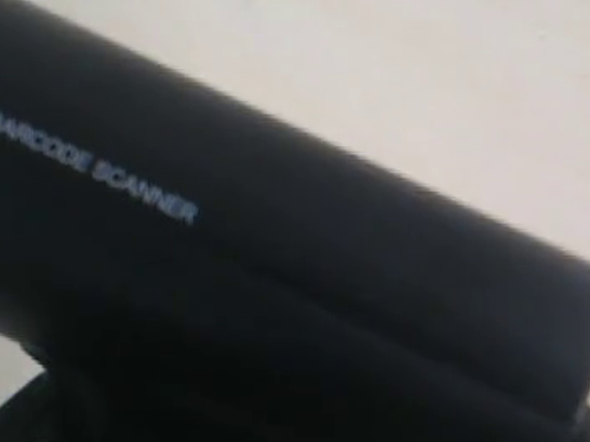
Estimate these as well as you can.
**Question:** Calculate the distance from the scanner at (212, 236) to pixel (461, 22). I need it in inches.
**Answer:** 9.7

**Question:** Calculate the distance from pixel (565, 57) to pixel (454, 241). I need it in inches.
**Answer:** 9.5

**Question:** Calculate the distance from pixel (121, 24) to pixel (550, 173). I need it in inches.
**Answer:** 6.3

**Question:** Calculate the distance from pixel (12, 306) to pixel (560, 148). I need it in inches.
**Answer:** 9.5

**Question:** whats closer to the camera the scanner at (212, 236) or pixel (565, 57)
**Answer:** scanner at (212, 236)

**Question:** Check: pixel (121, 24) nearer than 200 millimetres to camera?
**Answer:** No

